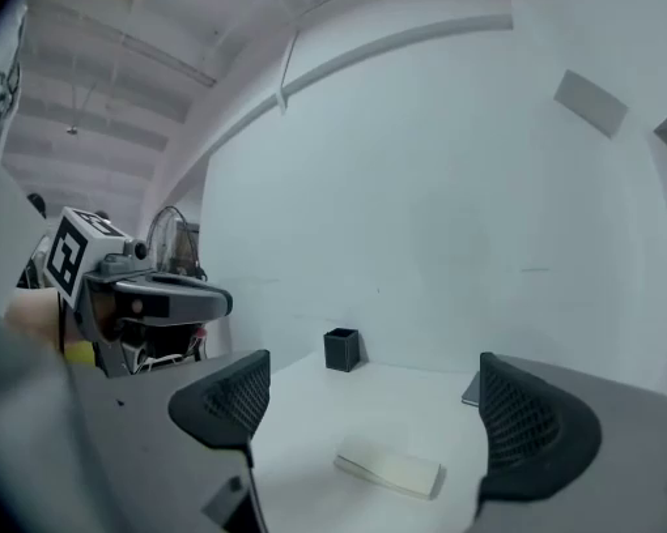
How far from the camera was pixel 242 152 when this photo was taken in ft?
4.325

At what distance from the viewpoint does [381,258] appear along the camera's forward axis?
688 millimetres

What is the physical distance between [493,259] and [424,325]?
0.308 m

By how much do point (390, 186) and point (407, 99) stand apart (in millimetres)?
411

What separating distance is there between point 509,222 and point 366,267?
504 millimetres

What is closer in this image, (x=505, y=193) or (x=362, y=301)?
(x=505, y=193)

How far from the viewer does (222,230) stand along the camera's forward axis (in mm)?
1398

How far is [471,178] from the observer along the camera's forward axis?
20.04 inches

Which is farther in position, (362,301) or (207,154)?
(207,154)

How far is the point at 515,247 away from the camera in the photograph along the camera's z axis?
437 mm

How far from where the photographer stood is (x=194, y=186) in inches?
91.58

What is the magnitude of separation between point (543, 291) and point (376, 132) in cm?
84.5

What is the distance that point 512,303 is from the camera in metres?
0.441

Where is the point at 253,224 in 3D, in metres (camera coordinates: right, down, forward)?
(-0.485, -0.248, 1.154)

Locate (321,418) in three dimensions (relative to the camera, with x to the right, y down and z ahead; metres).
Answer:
(-0.041, 0.369, 0.423)

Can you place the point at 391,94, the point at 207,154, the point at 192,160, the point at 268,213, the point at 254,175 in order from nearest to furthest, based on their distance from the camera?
the point at 391,94, the point at 268,213, the point at 254,175, the point at 207,154, the point at 192,160

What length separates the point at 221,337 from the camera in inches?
56.72

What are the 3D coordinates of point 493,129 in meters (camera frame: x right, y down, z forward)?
(0.532, -0.472, 0.452)

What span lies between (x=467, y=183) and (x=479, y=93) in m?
0.405

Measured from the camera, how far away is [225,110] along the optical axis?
1.541 meters

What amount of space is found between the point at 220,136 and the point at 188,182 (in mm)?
1157

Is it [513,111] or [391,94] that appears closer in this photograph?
[513,111]

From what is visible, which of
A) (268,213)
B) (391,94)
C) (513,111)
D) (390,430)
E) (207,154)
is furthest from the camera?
(207,154)
